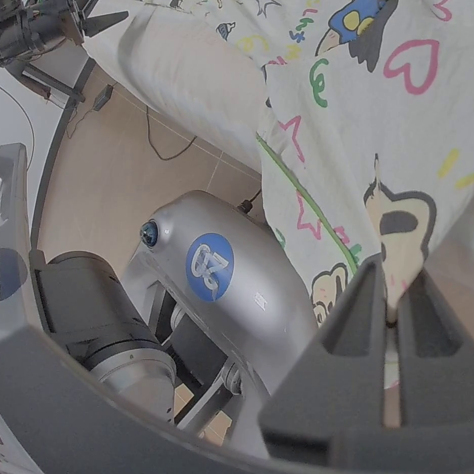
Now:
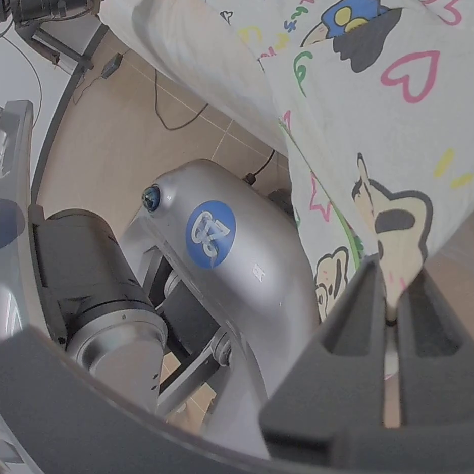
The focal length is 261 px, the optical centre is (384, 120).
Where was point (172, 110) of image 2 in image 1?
[165, 139]
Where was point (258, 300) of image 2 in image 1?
[263, 329]
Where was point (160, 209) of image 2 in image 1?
[159, 244]
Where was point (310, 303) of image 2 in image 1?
[312, 326]
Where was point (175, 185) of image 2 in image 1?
[172, 218]
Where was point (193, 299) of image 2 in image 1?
[199, 331]
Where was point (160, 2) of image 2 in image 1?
[144, 35]
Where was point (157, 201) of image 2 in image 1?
[155, 236]
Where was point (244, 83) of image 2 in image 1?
[223, 124]
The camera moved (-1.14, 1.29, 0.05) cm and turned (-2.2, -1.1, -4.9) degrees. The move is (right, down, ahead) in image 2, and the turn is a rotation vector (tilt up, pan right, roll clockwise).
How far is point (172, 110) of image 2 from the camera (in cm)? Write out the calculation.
Same point in image 1: (165, 139)
Lens distortion: too large to triangulate
Depth ≈ 80.5 cm
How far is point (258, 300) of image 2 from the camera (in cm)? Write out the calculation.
Same point in image 1: (263, 329)
Lens distortion: too large to triangulate
Depth ≈ 26.7 cm
